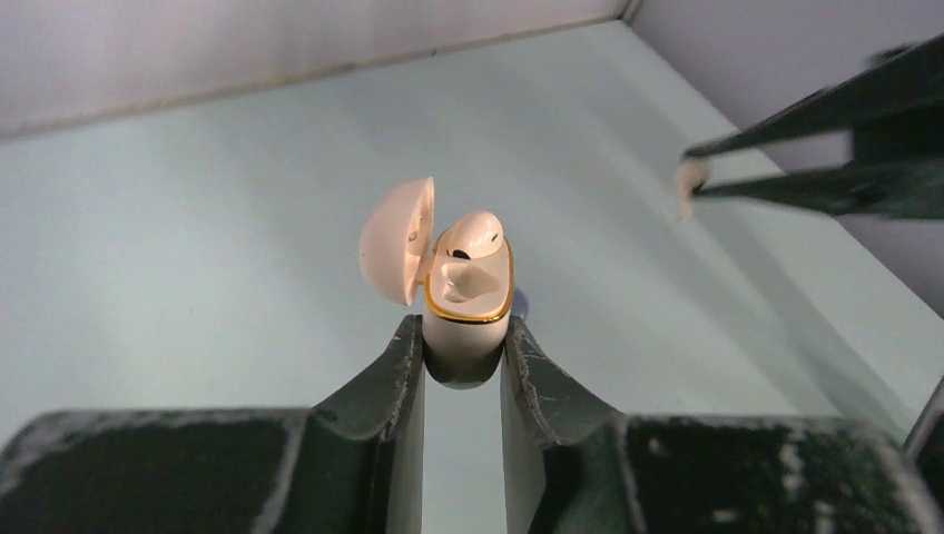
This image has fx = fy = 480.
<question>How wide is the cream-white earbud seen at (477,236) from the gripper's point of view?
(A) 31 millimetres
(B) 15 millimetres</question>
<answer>(B)</answer>
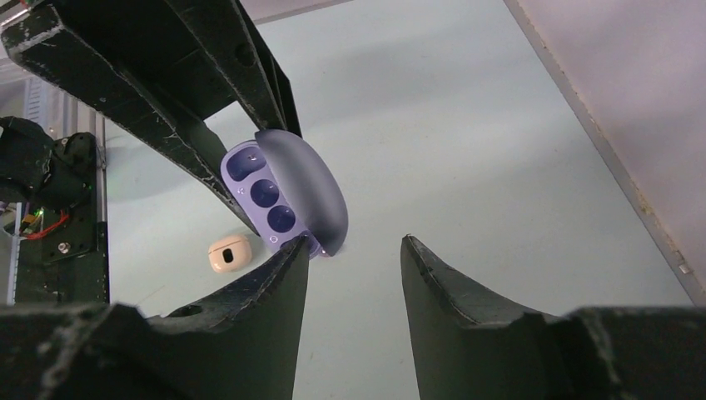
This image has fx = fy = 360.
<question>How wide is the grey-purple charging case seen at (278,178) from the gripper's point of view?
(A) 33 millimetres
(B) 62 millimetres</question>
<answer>(B)</answer>
